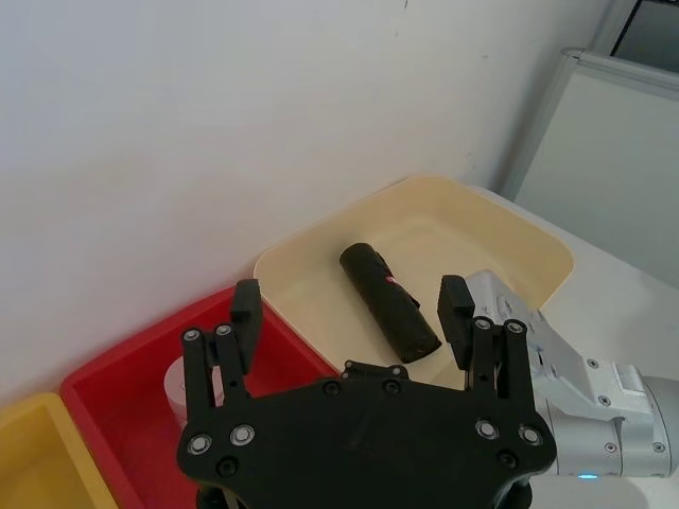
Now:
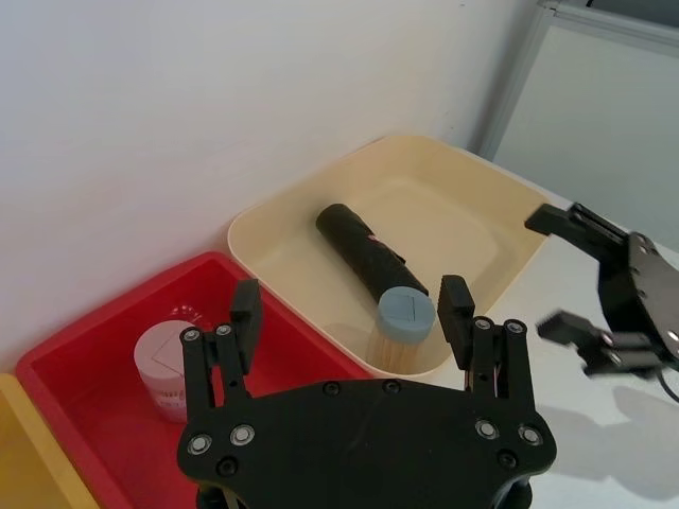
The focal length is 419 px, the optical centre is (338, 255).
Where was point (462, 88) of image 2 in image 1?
[484, 132]
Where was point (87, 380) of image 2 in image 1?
[120, 401]
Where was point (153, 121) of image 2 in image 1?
[192, 172]
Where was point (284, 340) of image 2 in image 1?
[301, 374]
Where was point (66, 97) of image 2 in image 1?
[121, 156]
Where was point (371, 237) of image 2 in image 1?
[390, 278]
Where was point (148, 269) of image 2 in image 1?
[180, 301]
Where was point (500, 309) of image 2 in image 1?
hidden
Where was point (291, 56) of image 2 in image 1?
[318, 112]
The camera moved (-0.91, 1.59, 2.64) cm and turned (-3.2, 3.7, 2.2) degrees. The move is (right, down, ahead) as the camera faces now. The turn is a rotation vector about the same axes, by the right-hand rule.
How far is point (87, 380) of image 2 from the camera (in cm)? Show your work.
Same point in image 1: (120, 401)
Lens distortion: small
Corrected for the turn = (120, 401) rotated by (3.2, -3.7, -2.2) degrees = (94, 389)
Parallax in y = 389 − 380 = 9 px, too small to triangulate
Depth by eye ≈ 34.7 cm
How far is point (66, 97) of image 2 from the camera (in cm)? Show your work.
Same point in image 1: (121, 156)
Lens distortion: small
Corrected for the turn = (121, 156) rotated by (3.2, -3.7, -2.2) degrees = (78, 136)
Parallax in y = 136 − 97 = 39 px
Pixels from centre = 136 − 255 = -119 px
Depth = (focal length × move down − pixels from centre × move ahead) ÷ parallax = (419 × 1.59 − (-119) × 2.64) ÷ 39 = (666.21 − (-314.16)) ÷ 39 = 980.37 ÷ 39 = 25.1 cm
